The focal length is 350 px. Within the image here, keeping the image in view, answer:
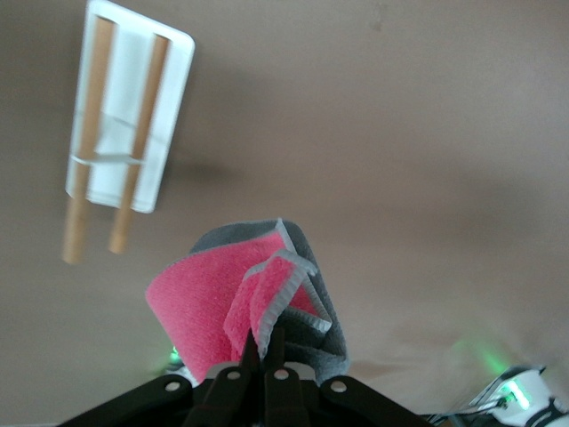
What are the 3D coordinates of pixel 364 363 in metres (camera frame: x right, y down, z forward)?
(0.192, 0.365, 0.858)

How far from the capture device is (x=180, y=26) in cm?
37.9

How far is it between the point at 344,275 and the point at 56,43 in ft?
1.81

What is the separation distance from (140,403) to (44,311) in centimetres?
57.0

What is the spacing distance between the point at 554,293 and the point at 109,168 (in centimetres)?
106.3

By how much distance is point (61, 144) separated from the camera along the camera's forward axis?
0.42 metres

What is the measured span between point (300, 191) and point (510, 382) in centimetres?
109.0

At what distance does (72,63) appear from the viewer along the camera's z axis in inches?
14.73

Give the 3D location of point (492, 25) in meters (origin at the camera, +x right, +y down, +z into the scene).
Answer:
(0.278, -0.259, 0.461)

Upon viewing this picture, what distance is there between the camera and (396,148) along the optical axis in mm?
533

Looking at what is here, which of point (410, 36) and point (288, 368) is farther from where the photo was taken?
point (410, 36)

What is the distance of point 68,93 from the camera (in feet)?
1.28

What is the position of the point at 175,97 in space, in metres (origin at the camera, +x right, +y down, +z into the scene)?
(-0.135, -0.145, 0.415)

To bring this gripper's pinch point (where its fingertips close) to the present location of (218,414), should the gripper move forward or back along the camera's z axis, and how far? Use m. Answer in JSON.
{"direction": "back", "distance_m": 0.075}

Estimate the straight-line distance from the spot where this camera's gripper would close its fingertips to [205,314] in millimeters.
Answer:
37

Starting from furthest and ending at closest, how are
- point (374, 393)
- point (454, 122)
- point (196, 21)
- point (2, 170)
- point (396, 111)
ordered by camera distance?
point (454, 122) → point (396, 111) → point (2, 170) → point (196, 21) → point (374, 393)

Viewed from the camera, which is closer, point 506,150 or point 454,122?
point 454,122

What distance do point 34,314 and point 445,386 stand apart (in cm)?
109.2

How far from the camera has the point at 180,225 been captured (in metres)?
0.52

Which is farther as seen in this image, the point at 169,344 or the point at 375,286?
the point at 375,286

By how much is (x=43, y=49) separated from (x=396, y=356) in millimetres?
920

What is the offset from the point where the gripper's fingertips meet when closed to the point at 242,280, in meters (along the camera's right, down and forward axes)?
(-0.014, -0.028, 0.020)

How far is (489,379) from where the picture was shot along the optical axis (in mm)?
1105

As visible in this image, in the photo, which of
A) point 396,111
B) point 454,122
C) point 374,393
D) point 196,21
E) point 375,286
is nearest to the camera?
point 374,393

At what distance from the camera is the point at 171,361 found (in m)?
0.68

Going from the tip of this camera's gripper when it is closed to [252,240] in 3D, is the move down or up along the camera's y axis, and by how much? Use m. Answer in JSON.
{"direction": "up", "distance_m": 0.048}

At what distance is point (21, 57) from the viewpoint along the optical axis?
0.36 m
